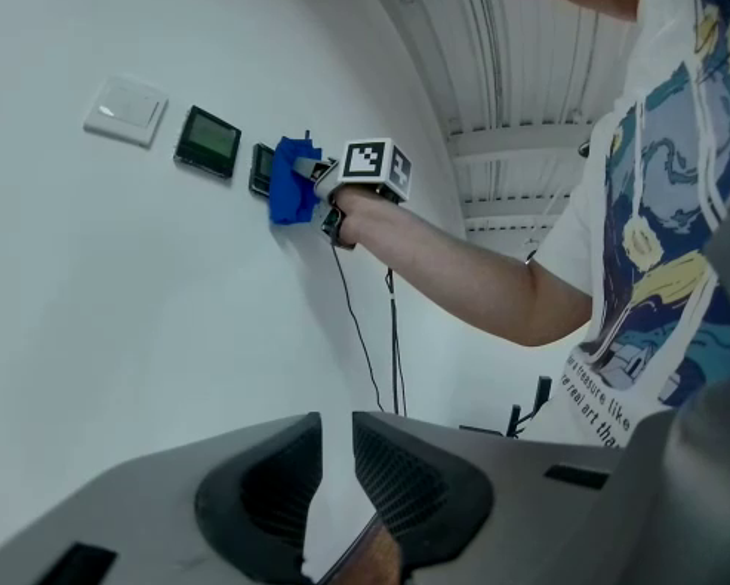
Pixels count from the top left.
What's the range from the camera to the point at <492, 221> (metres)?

3.868

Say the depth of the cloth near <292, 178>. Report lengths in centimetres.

33.7

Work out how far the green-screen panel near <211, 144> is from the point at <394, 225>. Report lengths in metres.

0.278

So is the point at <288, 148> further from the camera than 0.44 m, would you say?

no

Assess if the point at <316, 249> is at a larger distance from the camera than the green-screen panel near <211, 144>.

yes

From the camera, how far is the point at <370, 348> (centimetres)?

58.6

